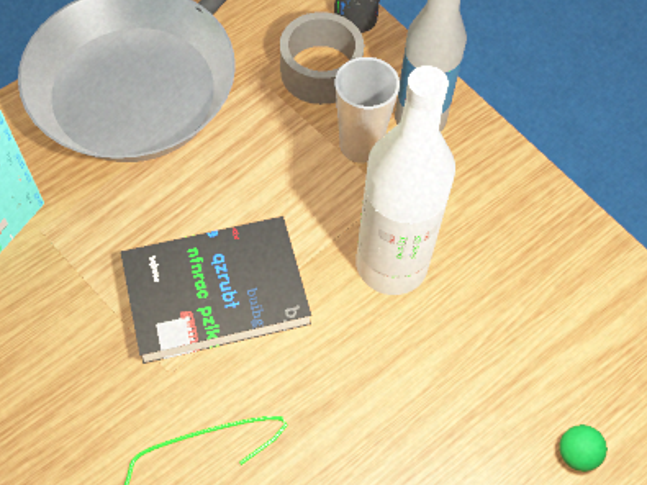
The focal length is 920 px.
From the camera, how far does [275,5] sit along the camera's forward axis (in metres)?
1.134

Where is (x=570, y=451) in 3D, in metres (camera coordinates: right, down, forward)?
(0.226, 0.190, 0.844)

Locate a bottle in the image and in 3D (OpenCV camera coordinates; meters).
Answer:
(407, 190), at (0.071, -0.044, 0.782)

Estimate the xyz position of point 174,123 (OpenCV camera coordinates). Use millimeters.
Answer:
(-168, -134, 1041)

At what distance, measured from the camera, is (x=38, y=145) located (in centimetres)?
102.9

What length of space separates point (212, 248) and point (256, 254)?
46 mm

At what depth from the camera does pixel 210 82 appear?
1.070 meters

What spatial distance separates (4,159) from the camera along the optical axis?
888mm

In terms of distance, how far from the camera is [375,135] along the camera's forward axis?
0.977 meters

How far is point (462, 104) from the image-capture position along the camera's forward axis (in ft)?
3.511

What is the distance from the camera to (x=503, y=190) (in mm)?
1016

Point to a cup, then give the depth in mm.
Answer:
(364, 90), 992 mm

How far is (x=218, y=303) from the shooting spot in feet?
3.006

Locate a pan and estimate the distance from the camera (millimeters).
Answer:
(136,64), 1080 millimeters

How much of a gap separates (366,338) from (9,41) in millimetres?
1443

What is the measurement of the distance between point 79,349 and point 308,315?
0.231 meters
